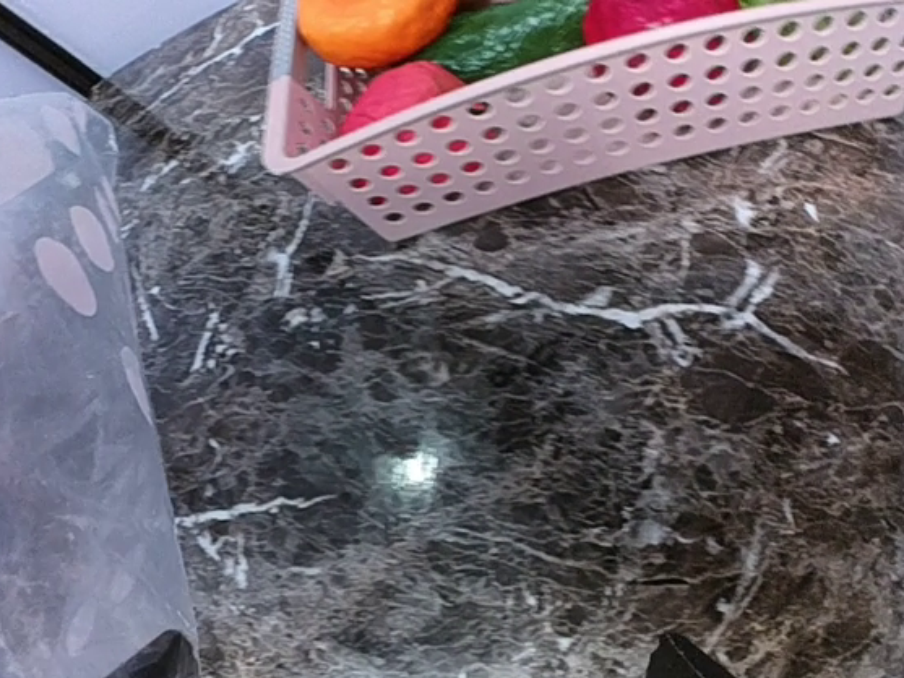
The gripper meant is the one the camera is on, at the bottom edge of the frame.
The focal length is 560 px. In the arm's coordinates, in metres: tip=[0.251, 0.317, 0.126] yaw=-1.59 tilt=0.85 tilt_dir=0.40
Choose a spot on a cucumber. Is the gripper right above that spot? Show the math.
Cucumber: at (489, 41)
Spot straight below the gripper: (555, 613)
Error right in the image ≈ 0.003 m
Error up in the image ≈ 0.246 m
Image right, in the arm's axes = (cos(yaw), sin(yaw)) = (cos(-1.59), sin(-1.59)) = (-0.019, -1.000)
Image up, in the arm's axes = (-sin(yaw), cos(yaw)) = (1.000, -0.019)
Move = error right * image right + error up * image up = 0.003 * (-0.019, -1.000) + 0.246 * (1.000, -0.019) = (0.246, -0.008) m
Goal = tip + move = (0.251, 0.317) + (0.246, -0.008) = (0.497, 0.309) m
Distance to move = sqrt(0.246^2 + (-0.008)^2) = 0.246 m
Lined up (within 0.02 m)? 0.246 >= 0.02, so no
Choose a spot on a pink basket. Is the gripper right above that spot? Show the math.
Pink basket: at (745, 77)
Spot straight below the gripper: (555, 613)
Error right in the image ≈ 0.104 m
Error up in the image ≈ 0.180 m
Image right, in the arm's axes = (cos(yaw), sin(yaw)) = (cos(-1.59), sin(-1.59)) = (-0.019, -1.000)
Image up, in the arm's axes = (-sin(yaw), cos(yaw)) = (1.000, -0.019)
Move = error right * image right + error up * image up = 0.104 * (-0.019, -1.000) + 0.180 * (1.000, -0.019) = (0.178, -0.107) m
Goal = tip + move = (0.251, 0.317) + (0.178, -0.107) = (0.429, 0.210) m
Distance to move = sqrt(0.178^2 + (-0.107)^2) = 0.208 m
Lined up (within 0.02 m)? 0.208 >= 0.02, so no
